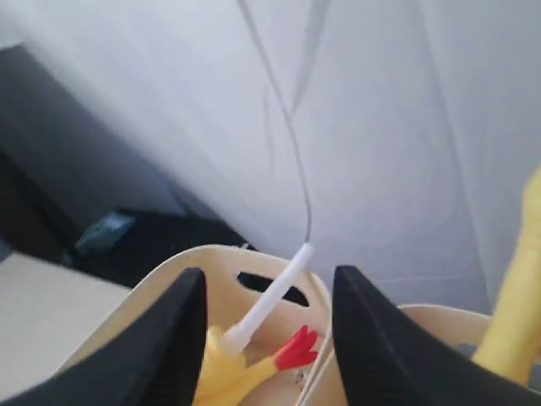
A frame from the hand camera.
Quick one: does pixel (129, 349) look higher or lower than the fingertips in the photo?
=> lower
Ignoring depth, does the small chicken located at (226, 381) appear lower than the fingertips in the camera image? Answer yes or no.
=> yes
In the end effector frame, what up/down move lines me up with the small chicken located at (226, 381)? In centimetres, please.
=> 15.5 down
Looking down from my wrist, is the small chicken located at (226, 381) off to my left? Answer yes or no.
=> yes
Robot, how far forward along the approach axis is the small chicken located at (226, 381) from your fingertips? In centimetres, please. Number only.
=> 12.3
